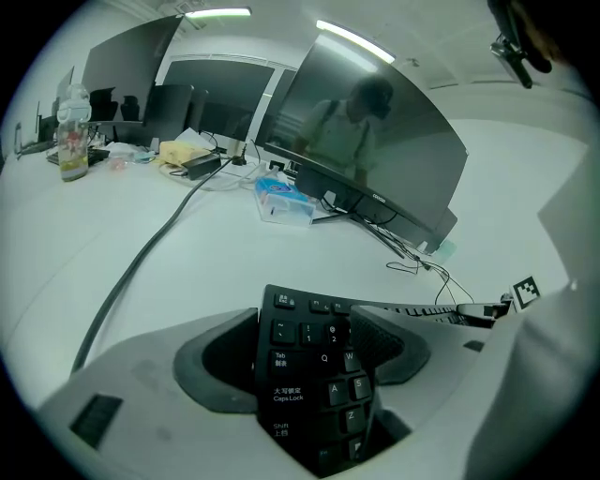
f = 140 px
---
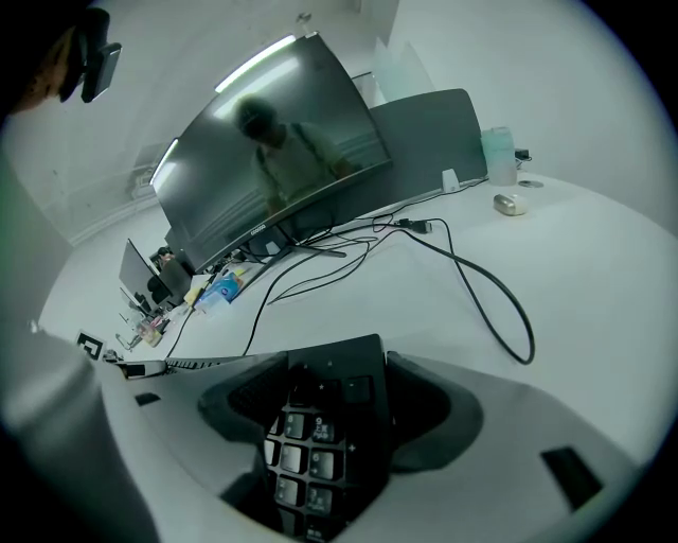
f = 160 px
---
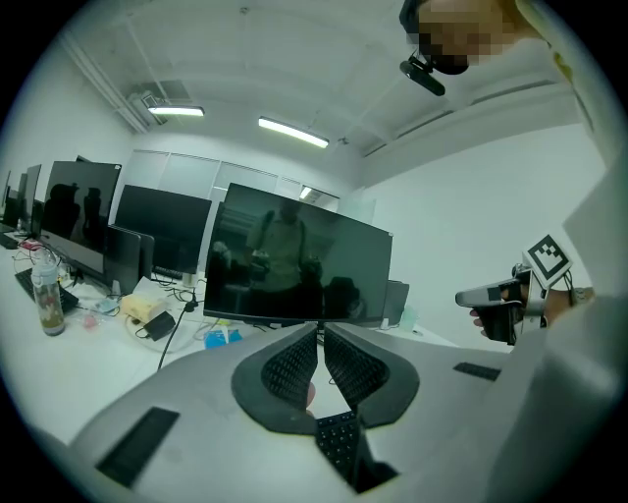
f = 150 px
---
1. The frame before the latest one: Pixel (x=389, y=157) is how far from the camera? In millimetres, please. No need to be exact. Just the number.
238
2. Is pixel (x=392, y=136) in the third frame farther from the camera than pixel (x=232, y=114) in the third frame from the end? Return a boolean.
True
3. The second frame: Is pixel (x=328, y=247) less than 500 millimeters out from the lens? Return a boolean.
True
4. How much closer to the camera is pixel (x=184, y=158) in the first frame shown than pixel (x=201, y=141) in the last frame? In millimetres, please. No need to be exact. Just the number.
1811
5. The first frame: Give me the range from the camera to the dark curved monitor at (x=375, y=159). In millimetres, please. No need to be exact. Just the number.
290
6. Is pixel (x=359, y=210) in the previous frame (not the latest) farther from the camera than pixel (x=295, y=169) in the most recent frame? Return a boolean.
False
